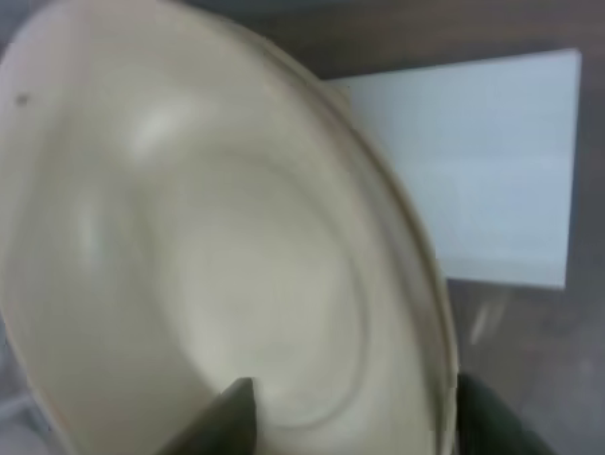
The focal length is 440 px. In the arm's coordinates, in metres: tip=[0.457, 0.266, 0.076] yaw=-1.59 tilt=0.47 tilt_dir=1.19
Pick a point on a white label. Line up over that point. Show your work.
White label: pixel (484, 160)
Spot straight below the gripper: (437, 282)
Offset right in the image ≈ 0.013 m
Offset up in the image ≈ 0.046 m
Image right, in the arm's axes = (cos(yaw), sin(yaw)) = (cos(-1.59), sin(-1.59)) = (-0.019, -1.000)
Image up, in the arm's axes = (-sin(yaw), cos(yaw)) = (1.000, -0.019)
Move = offset right * image right + offset up * image up = 0.013 * (-0.019, -1.000) + 0.046 * (1.000, -0.019) = (0.046, -0.014) m
Goal = tip + move = (0.457, 0.266) + (0.046, -0.014) = (0.503, 0.252) m
Distance to move = sqrt(0.046^2 + (-0.014)^2) = 0.048 m
Lined up before the move (within 0.02 m)? 0.048 >= 0.02, so no
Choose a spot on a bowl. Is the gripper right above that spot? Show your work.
Bowl: pixel (188, 242)
Spot straight below the gripper: (437, 282)
Offset right in the image ≈ -0.098 m
Offset up in the image ≈ 0.009 m
Image right, in the arm's axes = (cos(yaw), sin(yaw)) = (cos(-1.59), sin(-1.59)) = (-0.019, -1.000)
Image up, in the arm's axes = (-sin(yaw), cos(yaw)) = (1.000, -0.019)
Move = offset right * image right + offset up * image up = -0.098 * (-0.019, -1.000) + 0.009 * (1.000, -0.019) = (0.011, 0.098) m
Goal = tip + move = (0.457, 0.266) + (0.011, 0.098) = (0.468, 0.364) m
Distance to move = sqrt(0.011^2 + 0.098^2) = 0.099 m
Lined up (within 0.02 m)? 0.099 >= 0.02, so no
